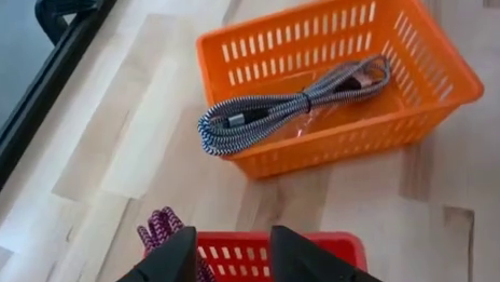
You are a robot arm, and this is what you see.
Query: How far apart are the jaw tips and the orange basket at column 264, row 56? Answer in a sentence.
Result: That's about 20.6 centimetres.
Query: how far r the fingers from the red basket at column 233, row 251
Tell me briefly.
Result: Looks like 8.9 centimetres.
